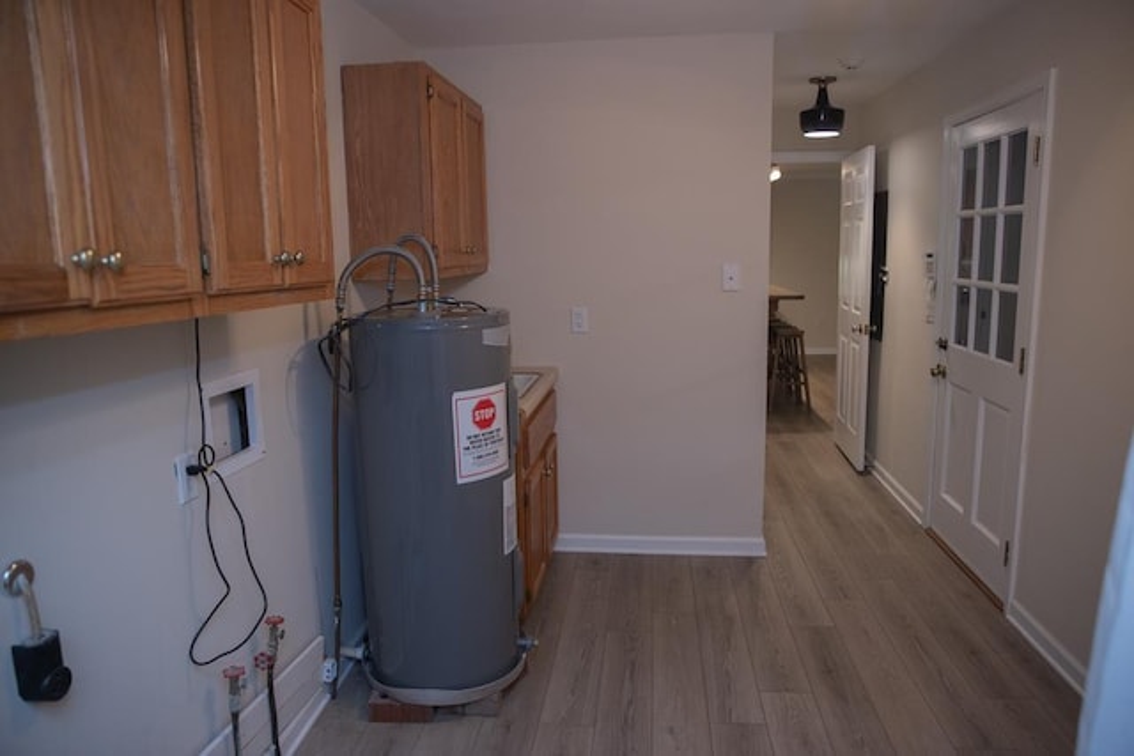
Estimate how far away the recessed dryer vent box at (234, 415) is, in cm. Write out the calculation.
Opposite edges: (228, 375), (237, 471)
Actual span ≈ 25.5 cm
Apparent span = √((237 - 228)² + (471 - 375)²) = 96 px
Focal length ≈ 770 px
Depth = focal length · actual span / apparent span = 770 · 25.5 / 96 = 204.5 cm
